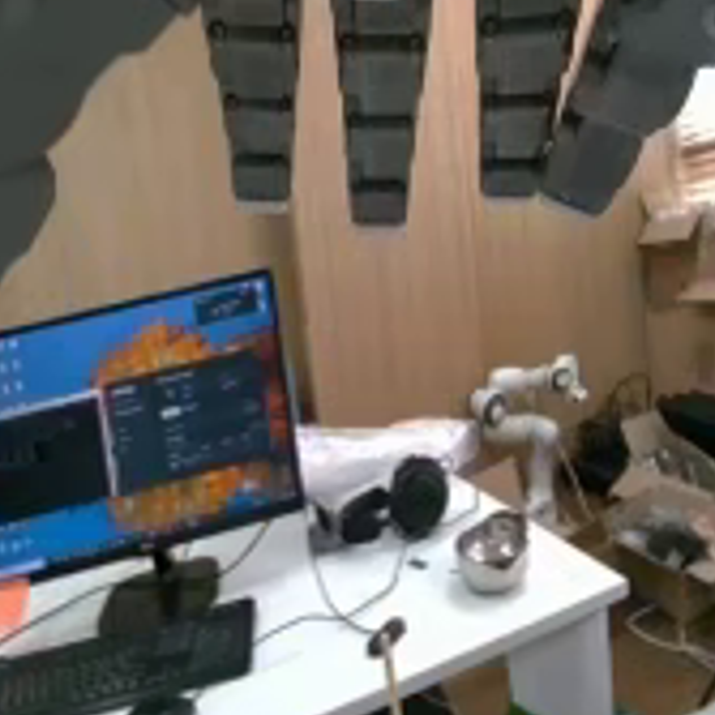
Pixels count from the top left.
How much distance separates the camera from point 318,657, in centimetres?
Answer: The camera is 78.8cm from point 318,657.
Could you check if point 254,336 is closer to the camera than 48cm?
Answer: no
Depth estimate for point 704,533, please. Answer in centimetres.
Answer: Depth: 201.7cm.
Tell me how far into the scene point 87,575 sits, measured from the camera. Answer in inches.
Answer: 45.3in or so.
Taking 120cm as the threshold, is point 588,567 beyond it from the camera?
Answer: no
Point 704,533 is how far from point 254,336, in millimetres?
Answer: Approximately 1763mm.
